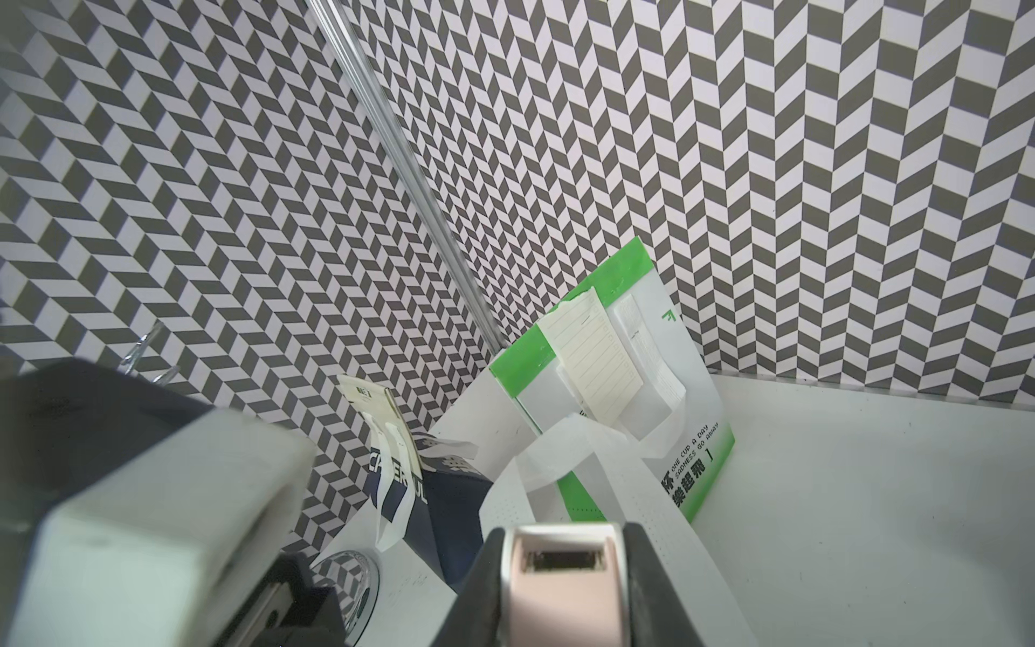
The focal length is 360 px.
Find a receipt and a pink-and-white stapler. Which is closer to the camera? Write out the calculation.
Receipt: pixel (597, 359), depth ~ 34.0 cm
Pink-and-white stapler: pixel (564, 589), depth ~ 6.3 cm
Depths: 6.3 < 34.0
Closer: pink-and-white stapler
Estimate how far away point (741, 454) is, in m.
0.441
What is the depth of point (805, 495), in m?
0.384
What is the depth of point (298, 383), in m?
0.562
